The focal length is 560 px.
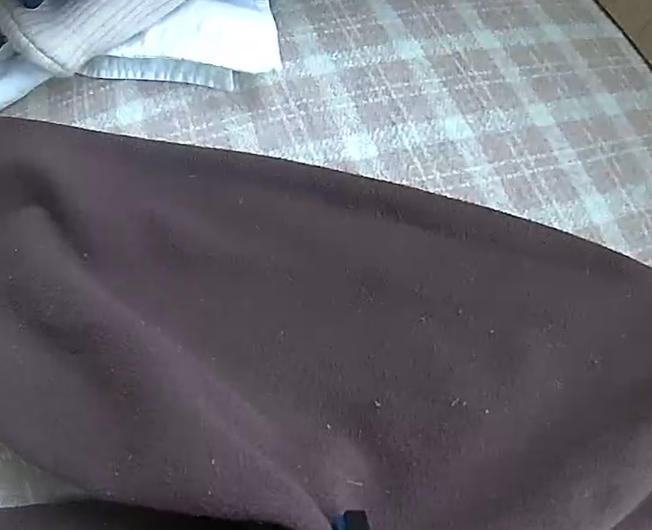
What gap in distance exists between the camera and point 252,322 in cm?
14.9

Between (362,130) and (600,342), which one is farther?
(362,130)

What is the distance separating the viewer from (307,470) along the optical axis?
0.425 ft

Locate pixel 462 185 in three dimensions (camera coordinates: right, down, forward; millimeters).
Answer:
(50, -31, 203)

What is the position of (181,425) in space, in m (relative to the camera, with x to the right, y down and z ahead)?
(-0.034, 0.036, 0.122)

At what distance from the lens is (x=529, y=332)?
152 millimetres

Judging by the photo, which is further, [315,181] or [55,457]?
[315,181]

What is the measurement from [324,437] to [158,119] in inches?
5.62

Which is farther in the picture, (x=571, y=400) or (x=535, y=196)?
(x=535, y=196)

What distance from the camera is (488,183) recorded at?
204 mm

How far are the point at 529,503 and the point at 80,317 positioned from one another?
126 mm

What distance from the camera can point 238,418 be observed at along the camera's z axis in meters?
0.13

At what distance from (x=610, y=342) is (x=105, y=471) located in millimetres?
147

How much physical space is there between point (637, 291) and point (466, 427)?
7.9 cm

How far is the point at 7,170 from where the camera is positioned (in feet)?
0.54

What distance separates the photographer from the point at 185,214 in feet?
0.53

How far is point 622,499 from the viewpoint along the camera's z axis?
0.410 ft

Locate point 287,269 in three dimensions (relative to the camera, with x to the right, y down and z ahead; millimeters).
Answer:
(-11, 1, 156)

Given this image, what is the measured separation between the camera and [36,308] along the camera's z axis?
0.457 ft

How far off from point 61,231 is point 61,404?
0.177ft

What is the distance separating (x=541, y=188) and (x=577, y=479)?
11.6 centimetres
